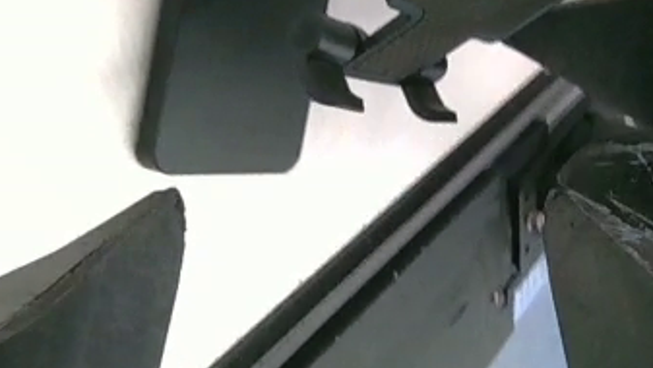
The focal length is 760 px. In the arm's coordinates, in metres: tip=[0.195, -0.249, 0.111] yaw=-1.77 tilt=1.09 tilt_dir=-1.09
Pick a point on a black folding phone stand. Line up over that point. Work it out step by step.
Black folding phone stand: pixel (247, 49)
Going straight down, the gripper lands at: (56, 123)
Offset right in the picture ≈ 0.065 m
Offset up in the picture ≈ 0.009 m
Picture right, in the arm's axes = (cos(yaw), sin(yaw)) = (cos(-1.77), sin(-1.77)) = (-0.198, -0.980)
Picture up, in the arm's axes = (-sin(yaw), cos(yaw)) = (0.980, -0.198)
Move = offset right · picture right + offset up · picture up = 0.065 · (-0.198, -0.980) + 0.009 · (0.980, -0.198) = (-0.004, -0.065) m
New position = tip + move = (0.195, -0.249) + (-0.004, -0.065) = (0.191, -0.314) m
Length of the move = √((-0.004)² + (-0.065)²) = 0.065 m
Lined up already (within 0.02 m)? 0.065 ≥ 0.02, so no
